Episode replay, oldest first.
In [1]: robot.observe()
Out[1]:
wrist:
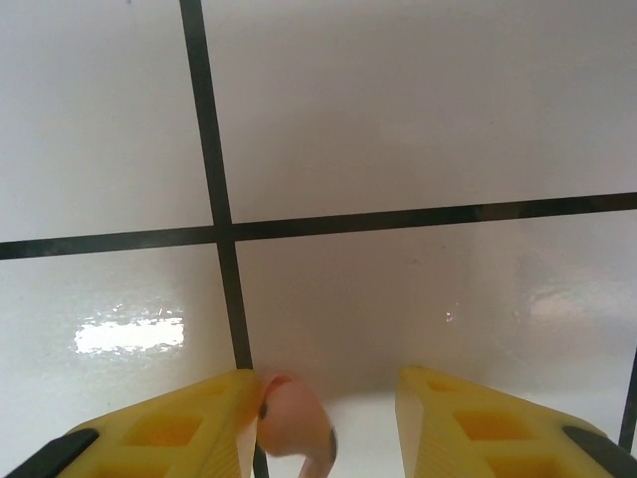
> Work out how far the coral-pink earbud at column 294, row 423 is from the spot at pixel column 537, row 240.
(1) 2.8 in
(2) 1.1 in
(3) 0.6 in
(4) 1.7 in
1
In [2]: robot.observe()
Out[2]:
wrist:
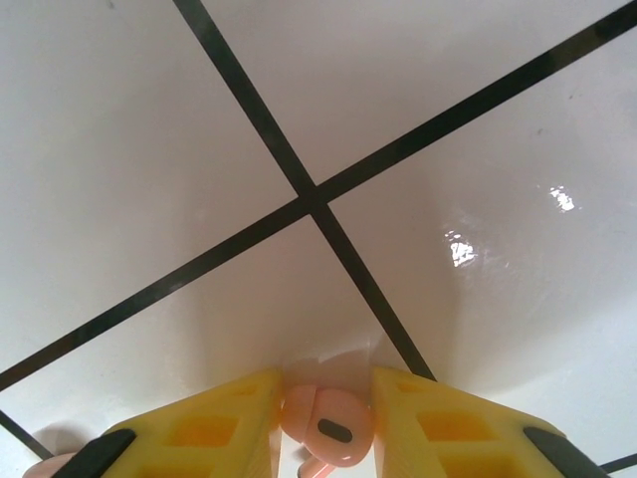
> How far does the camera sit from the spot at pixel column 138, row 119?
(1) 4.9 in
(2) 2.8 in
2
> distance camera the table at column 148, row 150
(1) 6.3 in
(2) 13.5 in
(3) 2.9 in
3
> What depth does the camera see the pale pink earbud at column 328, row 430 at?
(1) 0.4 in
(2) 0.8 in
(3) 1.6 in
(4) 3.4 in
4
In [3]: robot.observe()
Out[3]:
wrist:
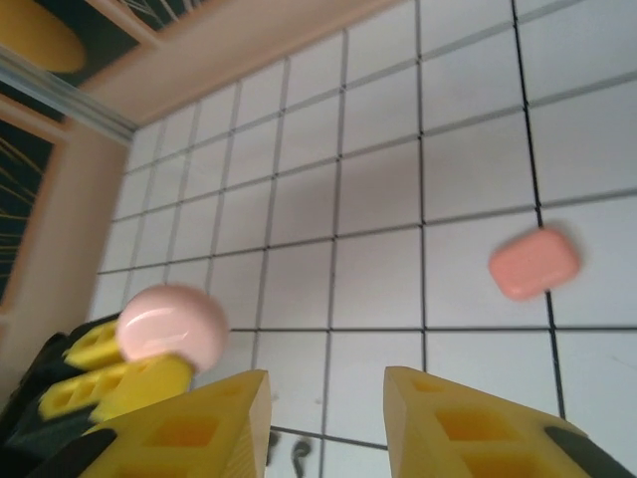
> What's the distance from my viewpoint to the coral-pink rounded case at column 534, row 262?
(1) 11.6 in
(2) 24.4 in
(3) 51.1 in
1
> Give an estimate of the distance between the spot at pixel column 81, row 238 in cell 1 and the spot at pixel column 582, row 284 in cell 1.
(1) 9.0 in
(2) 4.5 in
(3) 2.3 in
2
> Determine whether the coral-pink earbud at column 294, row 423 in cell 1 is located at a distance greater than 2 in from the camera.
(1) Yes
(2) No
1
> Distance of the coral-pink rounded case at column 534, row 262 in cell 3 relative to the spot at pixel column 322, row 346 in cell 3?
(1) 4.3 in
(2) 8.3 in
2
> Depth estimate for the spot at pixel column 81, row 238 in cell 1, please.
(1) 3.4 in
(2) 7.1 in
1
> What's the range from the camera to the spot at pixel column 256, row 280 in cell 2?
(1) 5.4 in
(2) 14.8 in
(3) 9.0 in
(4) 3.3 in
4
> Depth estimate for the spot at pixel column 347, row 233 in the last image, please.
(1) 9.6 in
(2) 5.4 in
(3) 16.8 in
3
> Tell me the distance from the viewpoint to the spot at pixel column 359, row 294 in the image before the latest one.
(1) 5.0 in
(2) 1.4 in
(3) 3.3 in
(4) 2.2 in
3
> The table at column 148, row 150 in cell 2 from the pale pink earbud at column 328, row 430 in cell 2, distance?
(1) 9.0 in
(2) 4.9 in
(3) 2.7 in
3
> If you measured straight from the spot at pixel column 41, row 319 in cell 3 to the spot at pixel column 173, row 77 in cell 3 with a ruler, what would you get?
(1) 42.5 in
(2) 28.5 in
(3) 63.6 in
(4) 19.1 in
4
